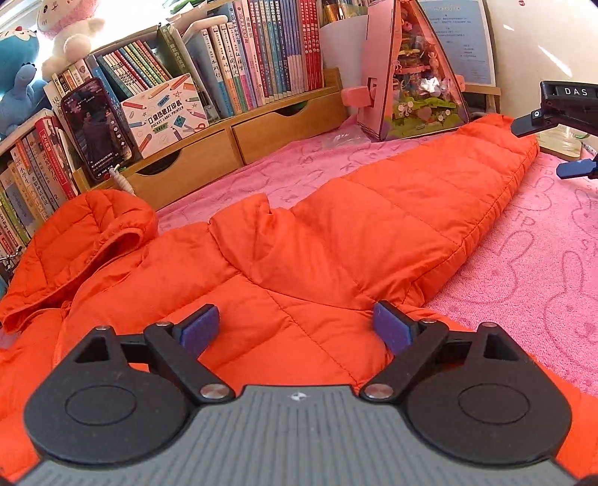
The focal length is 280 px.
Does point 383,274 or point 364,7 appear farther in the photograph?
point 364,7

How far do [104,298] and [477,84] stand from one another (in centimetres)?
61.5

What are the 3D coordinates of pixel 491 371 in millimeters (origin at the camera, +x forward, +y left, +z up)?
(57, -52, -35)

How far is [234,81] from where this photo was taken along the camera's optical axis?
0.39m

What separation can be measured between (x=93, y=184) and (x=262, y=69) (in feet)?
1.11

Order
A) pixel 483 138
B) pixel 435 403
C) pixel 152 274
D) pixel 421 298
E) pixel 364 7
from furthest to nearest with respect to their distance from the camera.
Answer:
pixel 364 7 → pixel 483 138 → pixel 152 274 → pixel 421 298 → pixel 435 403

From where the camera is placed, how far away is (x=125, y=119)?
307 mm

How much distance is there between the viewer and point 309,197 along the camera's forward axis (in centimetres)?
23.8

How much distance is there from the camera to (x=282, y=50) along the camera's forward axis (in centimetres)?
43.0

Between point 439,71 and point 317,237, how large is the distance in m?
0.36

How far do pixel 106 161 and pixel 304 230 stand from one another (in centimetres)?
33.1

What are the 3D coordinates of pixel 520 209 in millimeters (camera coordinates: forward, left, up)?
(194, -202, 30)

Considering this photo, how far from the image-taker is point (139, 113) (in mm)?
313

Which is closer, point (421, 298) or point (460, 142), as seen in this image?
point (421, 298)

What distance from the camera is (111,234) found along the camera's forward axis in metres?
0.23

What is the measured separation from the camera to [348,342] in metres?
0.12

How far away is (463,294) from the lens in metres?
0.15

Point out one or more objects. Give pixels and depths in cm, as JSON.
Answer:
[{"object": "pink towel", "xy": [523, 261], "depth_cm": 15.0}, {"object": "phone", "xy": [97, 126], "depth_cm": 30.9}]
